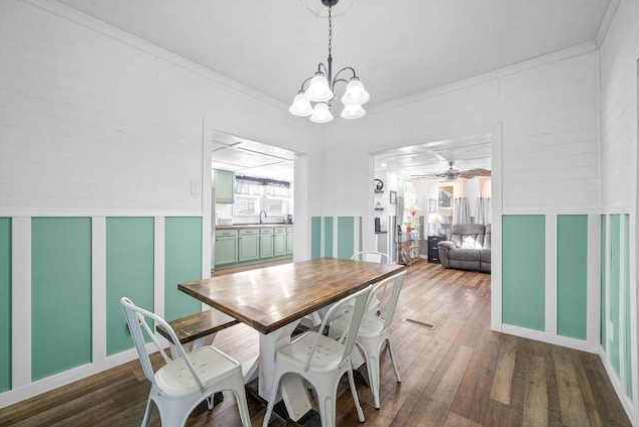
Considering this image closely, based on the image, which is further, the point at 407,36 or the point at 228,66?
the point at 228,66

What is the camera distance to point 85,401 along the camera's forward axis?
1693 millimetres

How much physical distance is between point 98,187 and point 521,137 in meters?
3.68

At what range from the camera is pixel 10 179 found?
170 centimetres

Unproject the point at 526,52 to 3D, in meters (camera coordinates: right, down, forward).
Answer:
(1.84, -1.43, 2.37)

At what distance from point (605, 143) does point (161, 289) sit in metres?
3.83

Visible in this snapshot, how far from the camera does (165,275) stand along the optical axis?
7.83 ft

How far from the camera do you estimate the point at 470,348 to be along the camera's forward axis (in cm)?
233

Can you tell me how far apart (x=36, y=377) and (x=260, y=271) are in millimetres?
1579

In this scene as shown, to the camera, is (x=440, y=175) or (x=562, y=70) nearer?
(x=562, y=70)

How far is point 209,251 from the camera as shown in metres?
2.69

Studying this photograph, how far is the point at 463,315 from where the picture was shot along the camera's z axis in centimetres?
308

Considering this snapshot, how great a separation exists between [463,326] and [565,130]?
6.81 ft

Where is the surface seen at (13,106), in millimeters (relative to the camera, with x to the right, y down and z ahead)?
(-1947, -683, 1709)

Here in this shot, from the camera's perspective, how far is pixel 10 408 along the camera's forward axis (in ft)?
5.40

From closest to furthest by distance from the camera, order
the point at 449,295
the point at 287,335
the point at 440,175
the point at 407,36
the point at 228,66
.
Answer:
the point at 287,335 < the point at 407,36 < the point at 228,66 < the point at 449,295 < the point at 440,175

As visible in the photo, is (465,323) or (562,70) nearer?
(562,70)

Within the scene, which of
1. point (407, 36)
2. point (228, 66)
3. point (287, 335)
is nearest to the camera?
point (287, 335)

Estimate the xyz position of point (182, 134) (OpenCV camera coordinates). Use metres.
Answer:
(-1.27, -0.74, 2.50)

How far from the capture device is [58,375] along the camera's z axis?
6.06ft

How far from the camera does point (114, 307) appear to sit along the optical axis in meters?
2.09

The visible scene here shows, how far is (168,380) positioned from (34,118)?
6.31 ft

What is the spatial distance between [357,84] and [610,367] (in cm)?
268
